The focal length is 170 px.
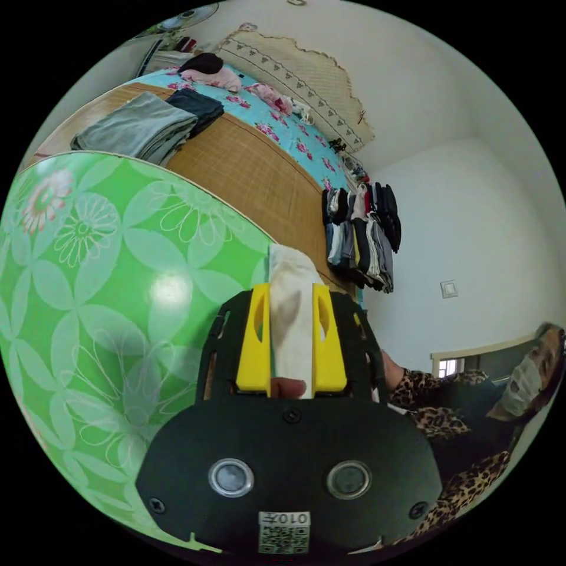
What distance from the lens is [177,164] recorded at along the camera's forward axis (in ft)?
1.187

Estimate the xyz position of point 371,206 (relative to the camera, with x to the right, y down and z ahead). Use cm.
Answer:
(44.5, -42.3, 72.4)

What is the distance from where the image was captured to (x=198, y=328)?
0.136 metres

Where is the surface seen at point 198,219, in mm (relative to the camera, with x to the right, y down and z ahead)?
(-92, -74, 153)

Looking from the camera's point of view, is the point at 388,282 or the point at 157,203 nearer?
the point at 157,203

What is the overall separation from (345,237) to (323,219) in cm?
19.8

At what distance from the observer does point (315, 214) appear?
84.2cm

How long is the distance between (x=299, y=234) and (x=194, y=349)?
2.168 feet

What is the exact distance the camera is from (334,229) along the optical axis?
83.4cm

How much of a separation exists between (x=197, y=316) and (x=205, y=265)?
0.164 ft

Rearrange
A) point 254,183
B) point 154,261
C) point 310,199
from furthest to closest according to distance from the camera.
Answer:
point 310,199 → point 254,183 → point 154,261

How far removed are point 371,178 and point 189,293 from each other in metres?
2.731

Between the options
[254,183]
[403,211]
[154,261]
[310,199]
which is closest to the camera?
[154,261]

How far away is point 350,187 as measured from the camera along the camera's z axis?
1.516 meters

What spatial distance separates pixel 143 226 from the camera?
11.2cm

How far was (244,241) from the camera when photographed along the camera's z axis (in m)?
0.189

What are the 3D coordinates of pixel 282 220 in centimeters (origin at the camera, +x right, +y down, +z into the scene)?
(-1.3, -27.5, 63.8)

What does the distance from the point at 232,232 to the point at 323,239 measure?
2.434 feet

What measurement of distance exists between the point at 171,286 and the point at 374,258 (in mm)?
717

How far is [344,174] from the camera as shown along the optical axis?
1.518 m

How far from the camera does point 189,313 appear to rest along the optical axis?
134mm

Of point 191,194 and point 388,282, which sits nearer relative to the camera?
point 191,194
